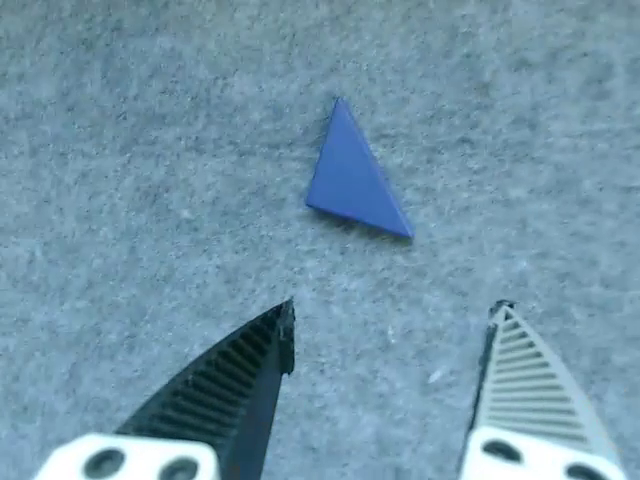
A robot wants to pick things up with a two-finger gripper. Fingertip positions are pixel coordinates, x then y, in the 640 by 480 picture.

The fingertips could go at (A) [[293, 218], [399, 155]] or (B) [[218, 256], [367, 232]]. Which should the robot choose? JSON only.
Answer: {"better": "A", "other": "finger_hits_object"}

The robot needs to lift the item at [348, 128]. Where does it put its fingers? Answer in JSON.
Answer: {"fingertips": [[287, 219], [404, 153]]}

